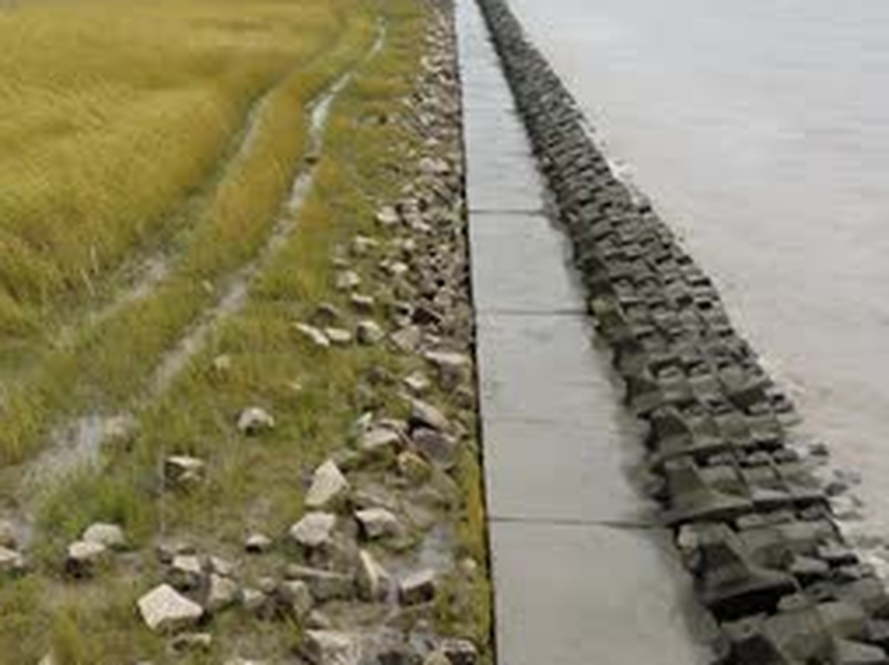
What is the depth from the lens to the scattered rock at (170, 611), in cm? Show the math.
Edges: (137, 609), (204, 609)
True size across the view ~ 27.2 cm
Apparent size = 204 - 137 = 67 px
Focal length ~ 1100 px
Depth = focal length * true size / apparent size = 1100 * 27.2 / 67 = 446.6 cm
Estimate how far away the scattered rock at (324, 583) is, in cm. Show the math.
Edges: (288, 577), (354, 588)
True size across the view ~ 29.0 cm
Apparent size = sqrt((354 - 288)**2 + (588 - 577)**2) = 67 px
Depth = focal length * true size / apparent size = 1100 * 29.0 / 67 = 476.1 cm
